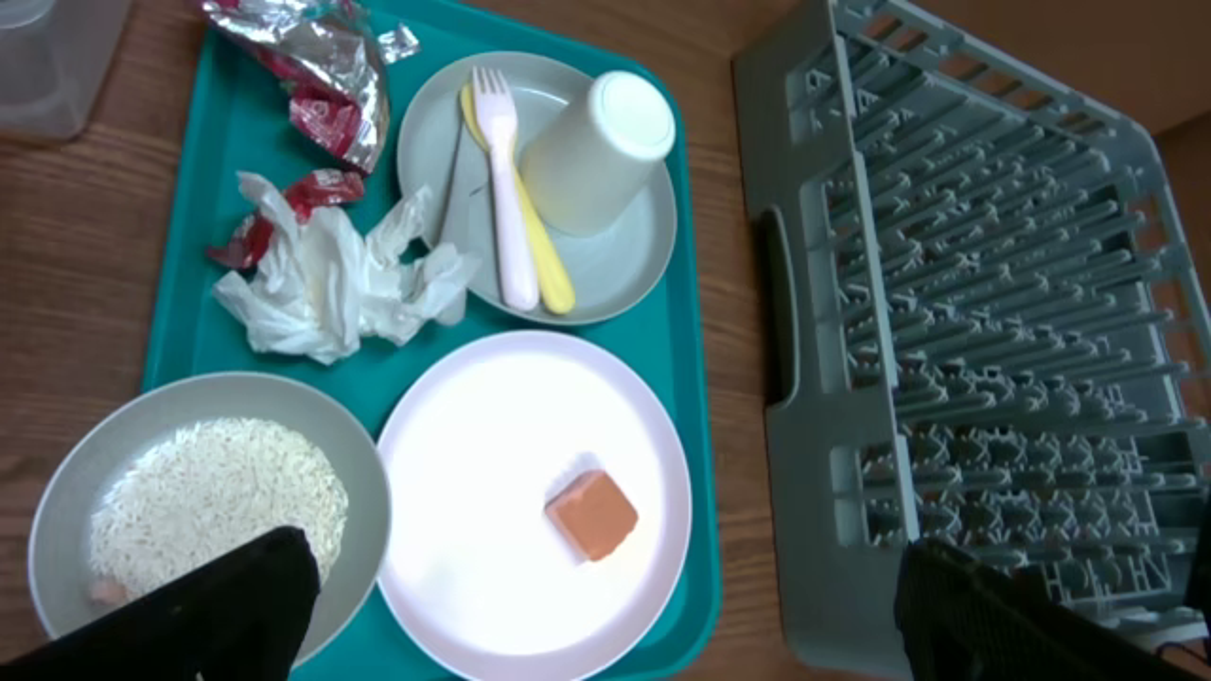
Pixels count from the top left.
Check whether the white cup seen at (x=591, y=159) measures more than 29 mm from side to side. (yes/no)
yes

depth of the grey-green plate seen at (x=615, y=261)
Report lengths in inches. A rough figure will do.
Estimated at 16 in.

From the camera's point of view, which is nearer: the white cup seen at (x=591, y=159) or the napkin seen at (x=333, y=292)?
The napkin sits closer.

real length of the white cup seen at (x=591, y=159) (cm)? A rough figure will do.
10 cm or so.

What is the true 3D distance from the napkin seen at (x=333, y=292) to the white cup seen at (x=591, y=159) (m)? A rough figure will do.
Straight line: 0.15 m.

